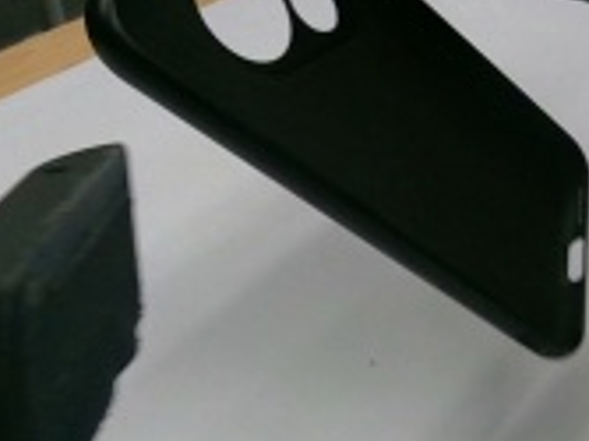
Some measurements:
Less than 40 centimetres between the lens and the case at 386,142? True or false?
true
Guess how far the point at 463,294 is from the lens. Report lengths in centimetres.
It's about 19.6 centimetres away.
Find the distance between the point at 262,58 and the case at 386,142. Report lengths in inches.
It comes to 11.8 inches.
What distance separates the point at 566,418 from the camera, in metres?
Close to 0.258 metres.
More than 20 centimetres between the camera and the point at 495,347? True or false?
true
